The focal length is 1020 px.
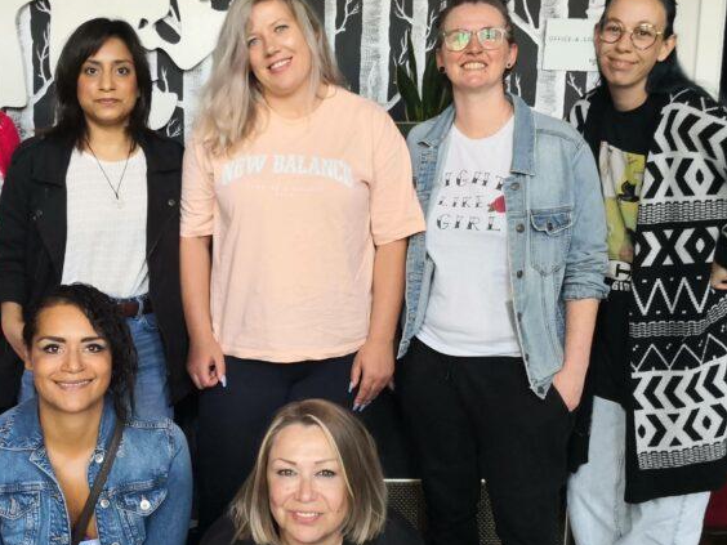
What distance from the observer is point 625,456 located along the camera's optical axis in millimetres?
2548

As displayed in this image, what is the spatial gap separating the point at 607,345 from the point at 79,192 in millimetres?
1312

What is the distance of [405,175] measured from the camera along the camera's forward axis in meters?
2.35

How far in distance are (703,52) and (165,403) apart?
230 cm

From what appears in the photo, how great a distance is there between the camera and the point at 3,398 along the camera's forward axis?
238 cm

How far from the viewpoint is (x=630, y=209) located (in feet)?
8.08

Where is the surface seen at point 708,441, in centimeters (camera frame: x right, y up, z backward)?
(80, -40, -243)

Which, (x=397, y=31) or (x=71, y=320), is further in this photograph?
(x=397, y=31)

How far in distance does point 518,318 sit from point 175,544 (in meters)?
0.90

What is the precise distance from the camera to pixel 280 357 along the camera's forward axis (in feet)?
7.37

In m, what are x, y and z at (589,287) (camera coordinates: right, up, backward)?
(0.51, -0.04, -2.38)

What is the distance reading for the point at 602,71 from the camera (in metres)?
2.49

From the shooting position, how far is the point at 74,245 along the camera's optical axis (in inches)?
91.3

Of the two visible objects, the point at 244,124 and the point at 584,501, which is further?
the point at 584,501

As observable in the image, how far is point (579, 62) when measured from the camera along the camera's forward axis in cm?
351

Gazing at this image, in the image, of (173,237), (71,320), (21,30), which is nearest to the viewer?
(71,320)

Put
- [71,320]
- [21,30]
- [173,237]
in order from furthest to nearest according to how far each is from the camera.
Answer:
[21,30] → [173,237] → [71,320]

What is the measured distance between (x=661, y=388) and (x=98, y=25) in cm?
155

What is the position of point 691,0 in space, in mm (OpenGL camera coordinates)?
(1104, 916, -3616)

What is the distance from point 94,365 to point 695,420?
4.52 feet

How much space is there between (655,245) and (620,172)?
0.67 ft

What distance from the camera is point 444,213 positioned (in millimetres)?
2364

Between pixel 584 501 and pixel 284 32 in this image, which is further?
pixel 584 501
